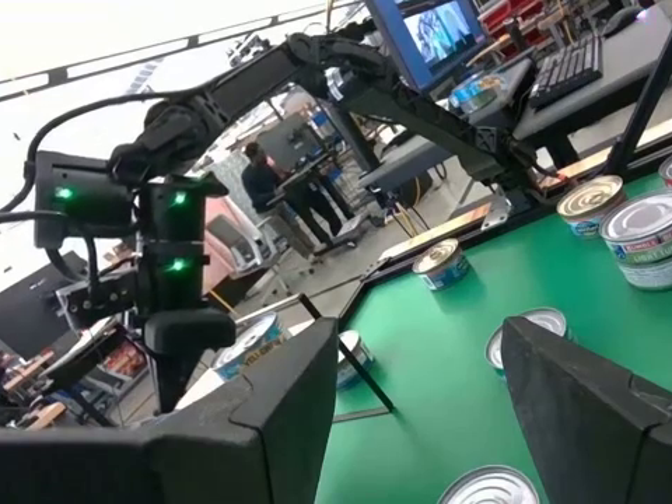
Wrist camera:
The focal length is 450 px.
What's the distance to the spot at pixel (454,424) from the camera position (meters)?

Approx. 0.441m

Please report the distance between the lens and the spot at pixel (493,303). Use meters.

Approx. 0.579m

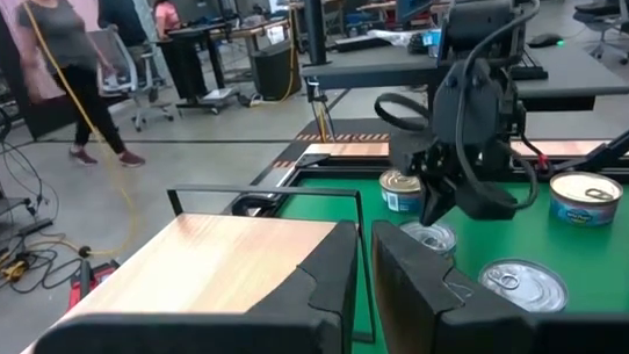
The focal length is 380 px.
What's the distance to the spot at pixel (247,86) from the camera position (meters)?

Approx. 5.122m

Please report the distance between the lens and the spot at pixel (30,287). Use meters.

Approx. 2.080m

